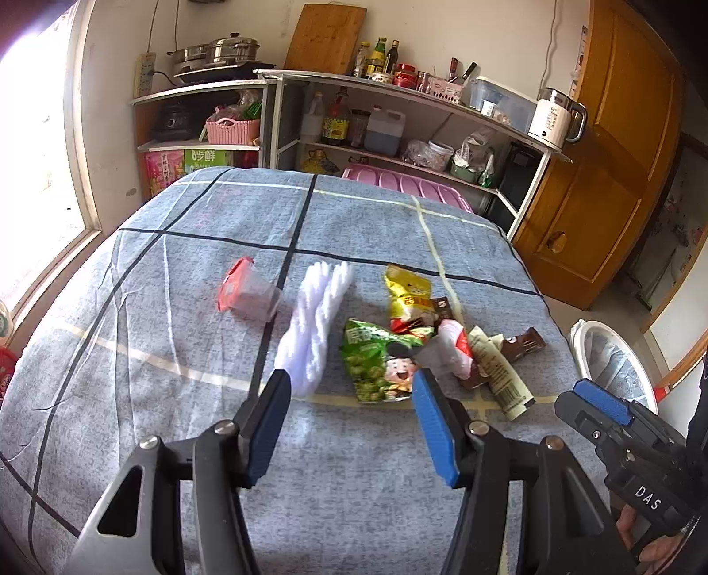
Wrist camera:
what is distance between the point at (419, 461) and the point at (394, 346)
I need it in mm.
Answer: A straight line from the point at (419, 461) to the point at (394, 346) would be 80 mm long.
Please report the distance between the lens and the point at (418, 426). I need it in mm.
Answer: The point at (418, 426) lies at roughly 168 mm from the camera.
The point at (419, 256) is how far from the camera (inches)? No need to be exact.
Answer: The distance between the lens and the point at (419, 256) is 12 in.
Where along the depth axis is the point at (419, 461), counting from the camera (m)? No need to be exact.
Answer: The distance between the lens and the point at (419, 461) is 0.15 m.
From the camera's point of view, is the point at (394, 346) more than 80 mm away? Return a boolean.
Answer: true
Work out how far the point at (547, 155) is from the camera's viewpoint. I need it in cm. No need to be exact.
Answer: Relative to the camera, the point at (547, 155) sits at a depth of 70 cm.
